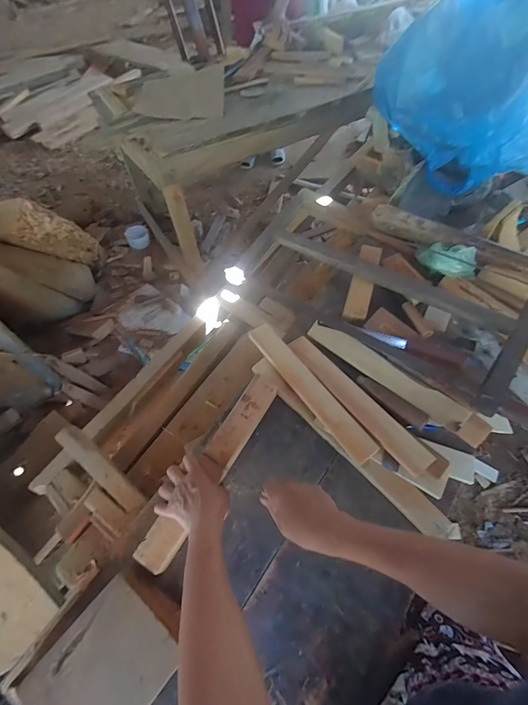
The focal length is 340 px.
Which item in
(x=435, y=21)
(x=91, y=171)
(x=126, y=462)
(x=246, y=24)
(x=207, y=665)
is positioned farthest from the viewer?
(x=91, y=171)

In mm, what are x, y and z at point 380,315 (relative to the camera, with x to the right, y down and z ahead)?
(236, -74, 693)

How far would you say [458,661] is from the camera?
486mm

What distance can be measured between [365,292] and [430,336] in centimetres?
15.8

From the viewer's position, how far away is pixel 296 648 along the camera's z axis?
1.642 ft

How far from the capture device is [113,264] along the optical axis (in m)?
1.826

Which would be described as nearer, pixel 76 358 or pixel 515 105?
pixel 515 105

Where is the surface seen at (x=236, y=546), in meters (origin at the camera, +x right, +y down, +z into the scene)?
(-0.044, 0.311, 0.552)

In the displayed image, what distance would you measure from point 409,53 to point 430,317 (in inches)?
25.99

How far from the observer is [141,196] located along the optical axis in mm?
2029

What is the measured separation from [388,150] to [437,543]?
104.2 centimetres

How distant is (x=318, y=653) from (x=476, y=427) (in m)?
0.424

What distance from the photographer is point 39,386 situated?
1.361 metres

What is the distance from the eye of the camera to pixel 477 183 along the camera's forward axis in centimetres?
93.9

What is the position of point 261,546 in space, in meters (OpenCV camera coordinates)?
(-0.003, 0.315, 0.557)

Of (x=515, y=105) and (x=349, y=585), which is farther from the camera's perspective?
(x=515, y=105)

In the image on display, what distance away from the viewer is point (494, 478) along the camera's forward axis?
1285 mm

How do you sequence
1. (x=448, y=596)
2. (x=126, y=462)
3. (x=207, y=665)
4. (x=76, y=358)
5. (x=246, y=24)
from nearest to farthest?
(x=207, y=665) → (x=448, y=596) → (x=126, y=462) → (x=76, y=358) → (x=246, y=24)

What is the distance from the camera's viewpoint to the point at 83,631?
0.467m

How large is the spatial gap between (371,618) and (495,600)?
0.251 metres

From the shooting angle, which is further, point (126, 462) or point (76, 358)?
point (76, 358)

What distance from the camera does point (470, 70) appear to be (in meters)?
0.777

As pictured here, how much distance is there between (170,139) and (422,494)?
1.359 meters
